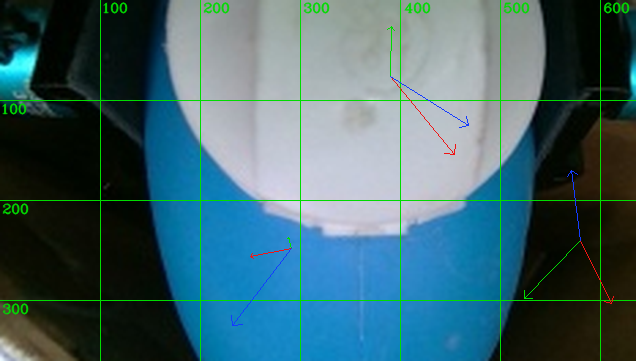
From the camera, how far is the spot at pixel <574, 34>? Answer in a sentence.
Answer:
Along the camera's viewing axis, the spot at pixel <574, 34> is 0.073 metres out.
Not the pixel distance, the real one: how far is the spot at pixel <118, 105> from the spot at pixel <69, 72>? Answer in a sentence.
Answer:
The spot at pixel <69, 72> lies at a distance from the spot at pixel <118, 105> of about 0.009 metres.
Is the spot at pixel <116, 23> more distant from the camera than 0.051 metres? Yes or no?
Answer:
Yes.
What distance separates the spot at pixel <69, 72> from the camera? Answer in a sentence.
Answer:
The distance between the lens and the spot at pixel <69, 72> is 0.081 metres.
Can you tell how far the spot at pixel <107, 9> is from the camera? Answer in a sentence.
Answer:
The image puts the spot at pixel <107, 9> at a depth of 0.085 metres.
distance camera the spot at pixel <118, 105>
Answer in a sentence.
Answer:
The camera is separated from the spot at pixel <118, 105> by 0.088 metres.
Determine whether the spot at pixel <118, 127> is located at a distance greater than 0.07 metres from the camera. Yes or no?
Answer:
Yes.
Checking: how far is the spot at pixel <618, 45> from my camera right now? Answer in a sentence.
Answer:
In camera coordinates, the spot at pixel <618, 45> has a depth of 0.072 metres.
